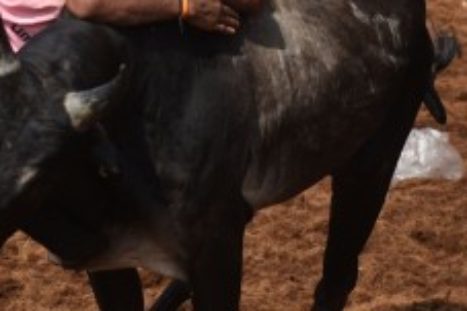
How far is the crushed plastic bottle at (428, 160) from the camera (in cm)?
802.3
